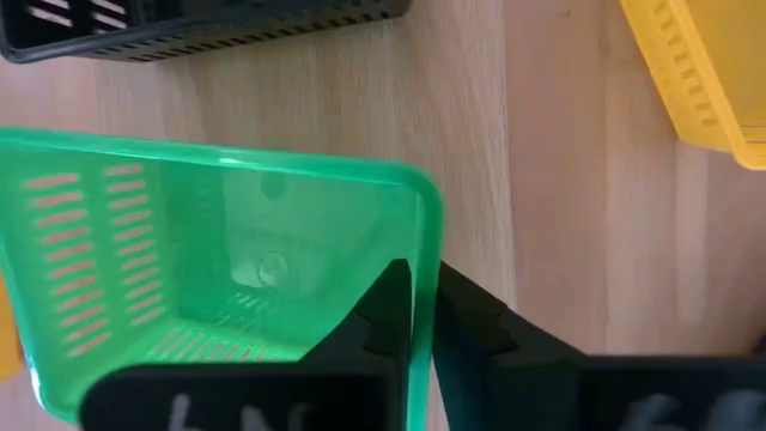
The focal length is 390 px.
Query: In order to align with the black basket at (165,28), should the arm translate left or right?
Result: Left.
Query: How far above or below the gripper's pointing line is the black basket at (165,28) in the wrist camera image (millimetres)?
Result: 72 mm up.
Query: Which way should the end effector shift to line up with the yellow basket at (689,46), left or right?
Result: Right.
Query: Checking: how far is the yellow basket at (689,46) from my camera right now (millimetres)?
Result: Approx. 148 mm.
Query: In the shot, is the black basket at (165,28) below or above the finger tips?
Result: Above.
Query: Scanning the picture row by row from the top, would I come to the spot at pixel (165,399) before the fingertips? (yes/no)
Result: No.
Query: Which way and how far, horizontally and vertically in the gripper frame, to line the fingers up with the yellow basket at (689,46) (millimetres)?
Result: 108 mm right, then 64 mm up.
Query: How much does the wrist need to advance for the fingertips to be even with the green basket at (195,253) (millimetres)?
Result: Approx. 79 mm.
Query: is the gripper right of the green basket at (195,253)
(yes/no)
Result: Yes.
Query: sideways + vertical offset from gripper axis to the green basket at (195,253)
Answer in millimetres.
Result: 105 mm left, then 31 mm down.
